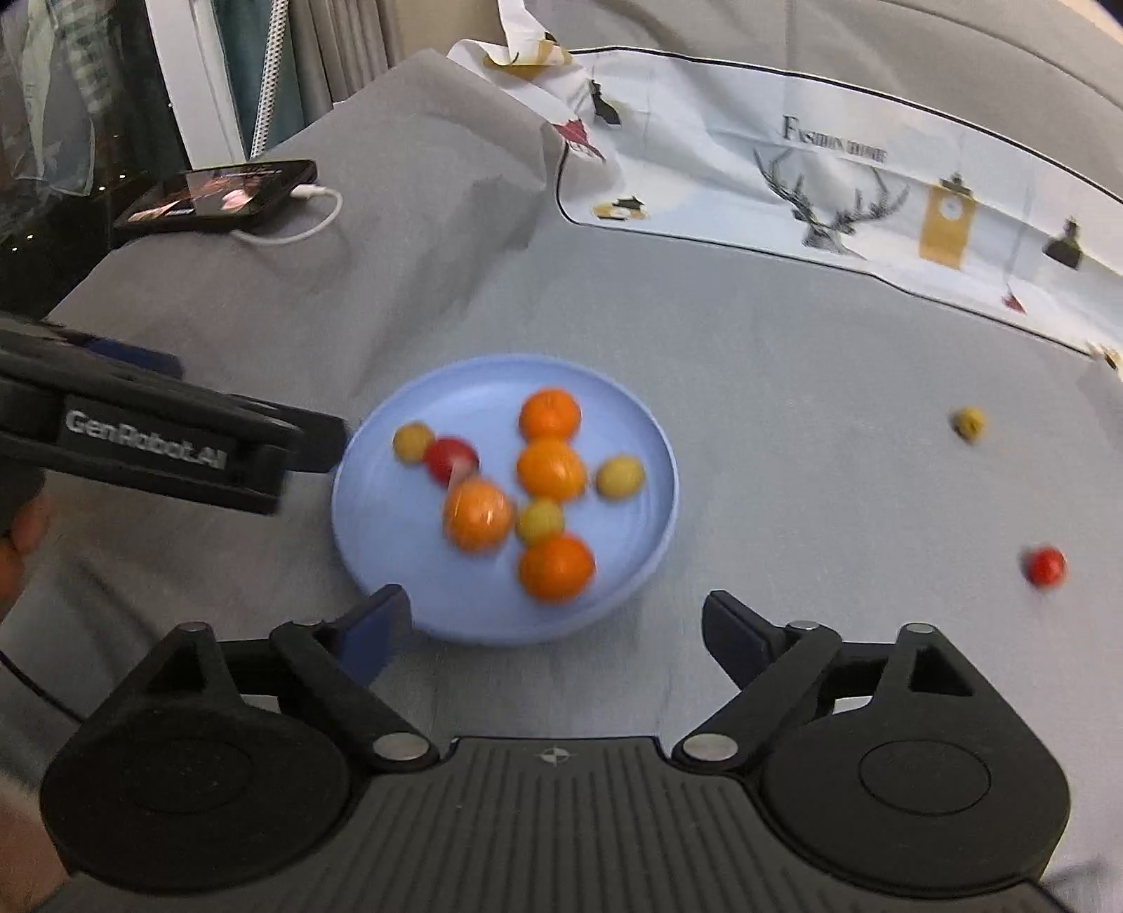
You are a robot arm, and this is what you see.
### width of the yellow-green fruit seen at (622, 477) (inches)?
That'd be about 1.1 in.

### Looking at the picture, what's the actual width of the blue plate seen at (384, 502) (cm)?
The blue plate seen at (384, 502): about 19.7 cm.

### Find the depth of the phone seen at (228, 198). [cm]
Approximately 25.8 cm.

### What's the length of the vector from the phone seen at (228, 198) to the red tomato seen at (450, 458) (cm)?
approx 23.2 cm

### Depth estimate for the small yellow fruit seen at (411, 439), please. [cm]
It's 31.9 cm away.

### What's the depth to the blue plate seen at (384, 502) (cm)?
30.5 cm or so.

